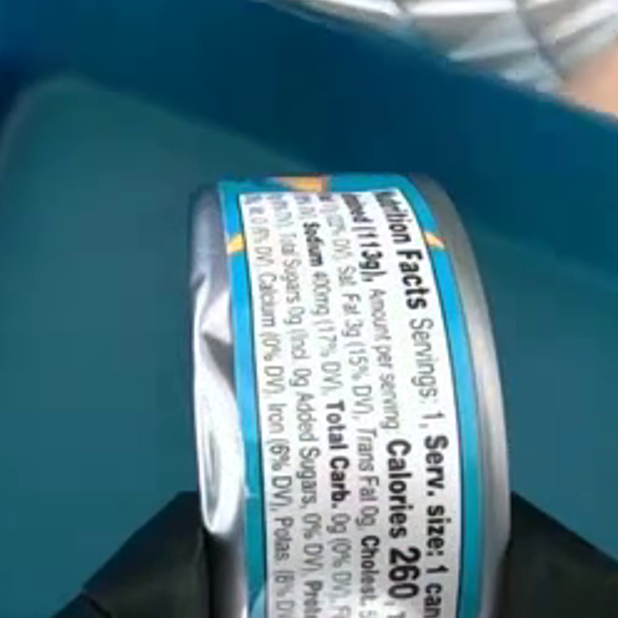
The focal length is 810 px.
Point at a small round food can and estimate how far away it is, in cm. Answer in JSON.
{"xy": [345, 355], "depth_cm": 8.8}
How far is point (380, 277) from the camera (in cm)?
9.2
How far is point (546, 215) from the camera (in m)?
0.186
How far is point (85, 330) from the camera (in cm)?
20.9
